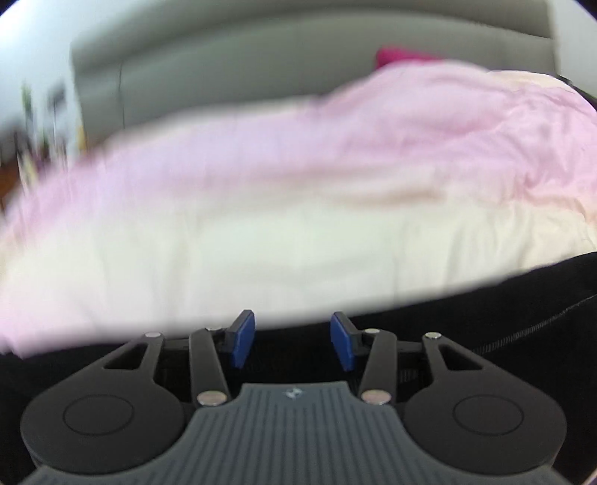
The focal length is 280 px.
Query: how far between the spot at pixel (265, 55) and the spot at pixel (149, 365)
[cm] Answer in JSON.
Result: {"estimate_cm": 77.7}
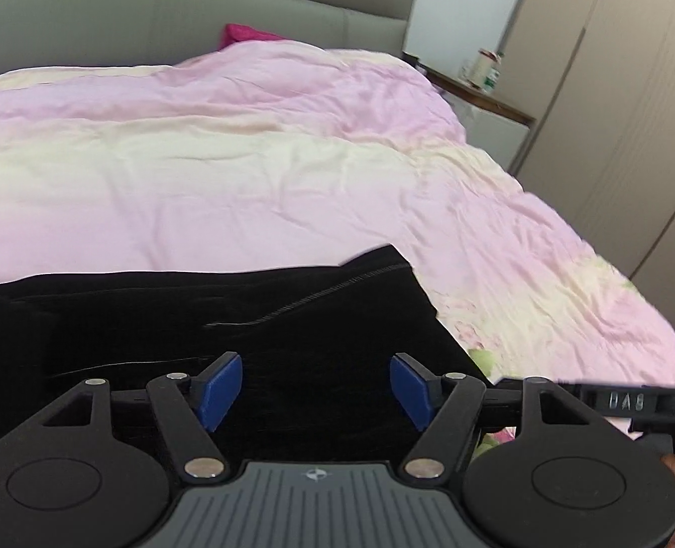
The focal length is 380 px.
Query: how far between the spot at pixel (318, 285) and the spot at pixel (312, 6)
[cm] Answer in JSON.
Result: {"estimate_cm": 111.8}
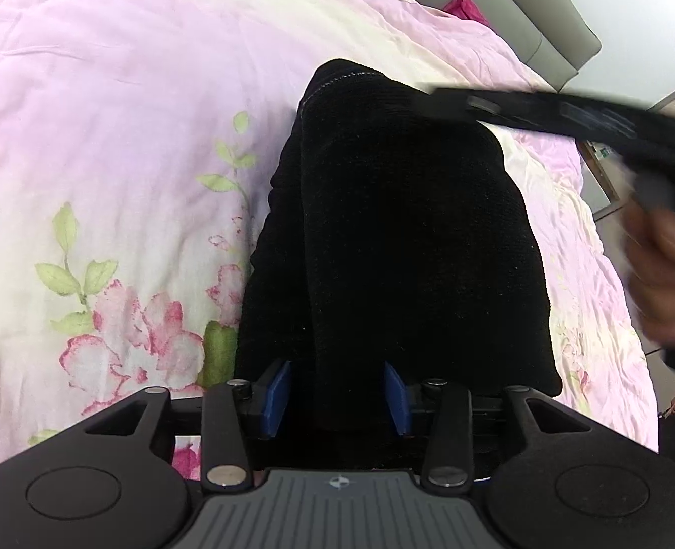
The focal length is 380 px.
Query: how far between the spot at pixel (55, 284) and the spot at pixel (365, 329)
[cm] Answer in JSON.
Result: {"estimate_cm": 13.9}
